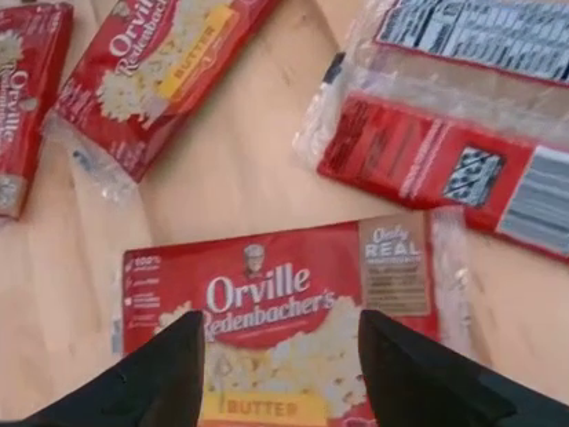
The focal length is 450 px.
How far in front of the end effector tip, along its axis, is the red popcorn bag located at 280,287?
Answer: 3.7 in
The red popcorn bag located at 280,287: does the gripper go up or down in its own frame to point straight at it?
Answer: down
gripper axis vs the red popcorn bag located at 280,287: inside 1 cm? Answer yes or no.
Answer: no
